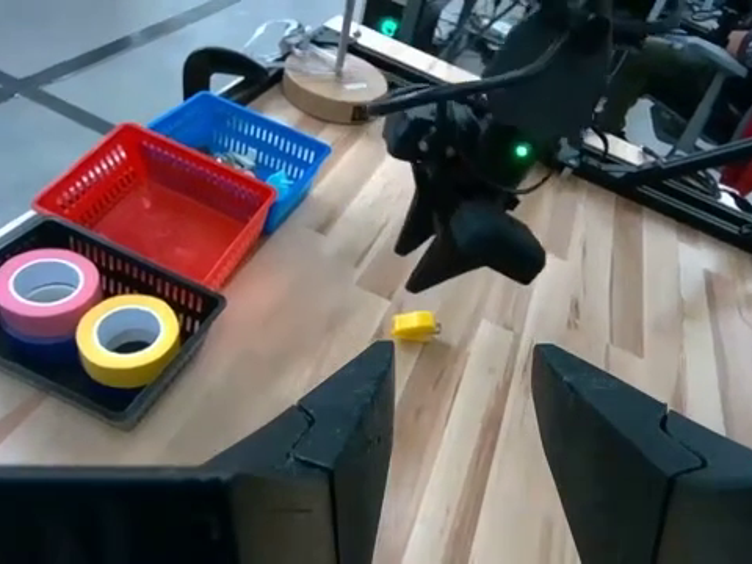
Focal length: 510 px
distance camera to the pink tape roll at x=46, y=282 ... 35.6 cm
axial distance tip to the yellow tape roll at x=132, y=321 ... 22.4 cm
the yellow tape roll at x=132, y=321 offset from gripper (L/R) ... left: 21.1 cm
the pink tape roll at x=46, y=282 side-to-side offset ... left: 27.7 cm
